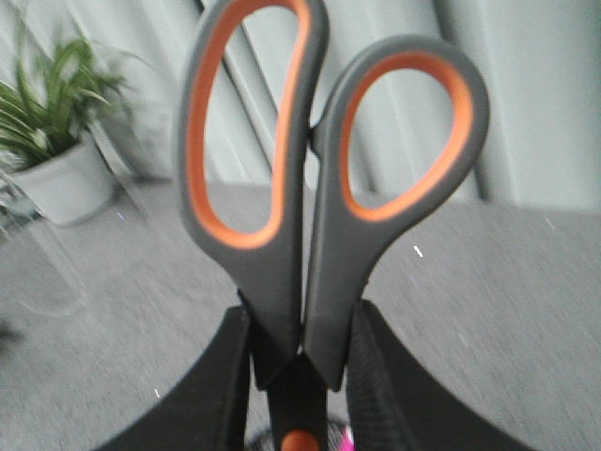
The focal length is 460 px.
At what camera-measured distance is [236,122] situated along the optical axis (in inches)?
29.89

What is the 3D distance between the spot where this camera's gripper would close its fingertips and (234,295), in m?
0.444

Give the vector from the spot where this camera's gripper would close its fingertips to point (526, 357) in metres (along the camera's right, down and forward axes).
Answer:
(0.169, 0.076, 0.236)

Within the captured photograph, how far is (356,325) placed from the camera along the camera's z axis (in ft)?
0.328

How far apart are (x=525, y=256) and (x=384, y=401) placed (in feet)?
1.395

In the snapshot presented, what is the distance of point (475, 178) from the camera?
55.4 cm

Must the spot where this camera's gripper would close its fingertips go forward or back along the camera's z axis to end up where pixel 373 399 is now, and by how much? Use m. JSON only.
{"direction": "back", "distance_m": 0.035}

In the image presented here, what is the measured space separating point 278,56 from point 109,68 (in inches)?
16.14

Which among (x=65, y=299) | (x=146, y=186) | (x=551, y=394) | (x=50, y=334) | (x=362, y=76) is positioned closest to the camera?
(x=362, y=76)

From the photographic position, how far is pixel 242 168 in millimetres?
821

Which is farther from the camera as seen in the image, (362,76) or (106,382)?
(106,382)

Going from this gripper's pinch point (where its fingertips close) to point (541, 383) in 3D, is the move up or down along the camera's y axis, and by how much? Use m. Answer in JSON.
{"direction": "down", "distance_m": 0.088}

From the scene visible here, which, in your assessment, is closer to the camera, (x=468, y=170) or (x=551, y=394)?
(x=468, y=170)

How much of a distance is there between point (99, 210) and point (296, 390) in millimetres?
952

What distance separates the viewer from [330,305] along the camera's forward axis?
0.105m

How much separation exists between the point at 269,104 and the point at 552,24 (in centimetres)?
38.3

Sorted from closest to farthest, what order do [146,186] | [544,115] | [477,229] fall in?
[544,115], [477,229], [146,186]

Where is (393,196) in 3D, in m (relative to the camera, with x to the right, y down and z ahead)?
(0.124, -0.026, 0.634)

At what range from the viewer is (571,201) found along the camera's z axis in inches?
19.29

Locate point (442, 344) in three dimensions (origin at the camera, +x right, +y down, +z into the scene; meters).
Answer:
(0.117, 0.108, 0.389)

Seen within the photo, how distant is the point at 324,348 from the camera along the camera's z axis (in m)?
0.107

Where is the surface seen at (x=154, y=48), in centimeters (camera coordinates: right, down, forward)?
(-24.9, -27.8, 77.1)

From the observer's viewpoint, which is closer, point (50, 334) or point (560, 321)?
point (560, 321)

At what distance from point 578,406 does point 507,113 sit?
28.6 cm

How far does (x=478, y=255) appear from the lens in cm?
47.2

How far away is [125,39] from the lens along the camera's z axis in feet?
2.604

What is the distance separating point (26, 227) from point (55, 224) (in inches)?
5.37
